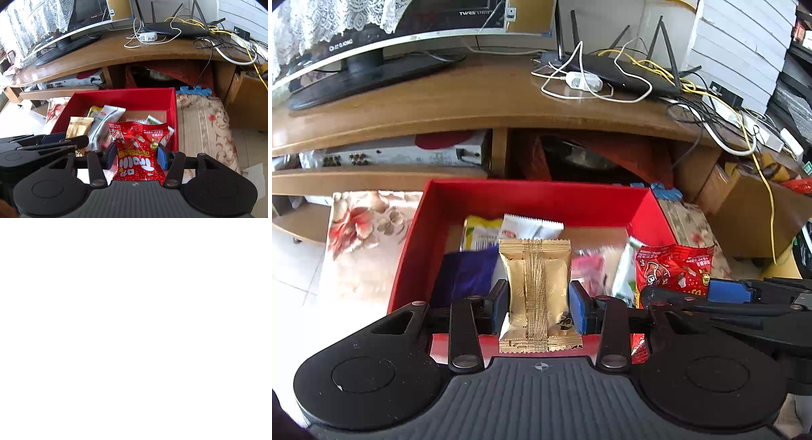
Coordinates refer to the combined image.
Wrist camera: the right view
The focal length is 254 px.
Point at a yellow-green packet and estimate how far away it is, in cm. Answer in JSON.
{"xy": [479, 233], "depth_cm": 30.4}
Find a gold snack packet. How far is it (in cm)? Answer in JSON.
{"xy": [536, 288], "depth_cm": 15.3}
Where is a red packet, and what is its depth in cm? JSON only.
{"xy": [673, 267], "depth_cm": 16.4}
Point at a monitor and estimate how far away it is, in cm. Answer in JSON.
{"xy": [374, 44], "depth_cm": 32.8}
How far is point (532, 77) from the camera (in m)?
0.393
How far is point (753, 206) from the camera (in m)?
0.384
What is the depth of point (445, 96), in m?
0.315
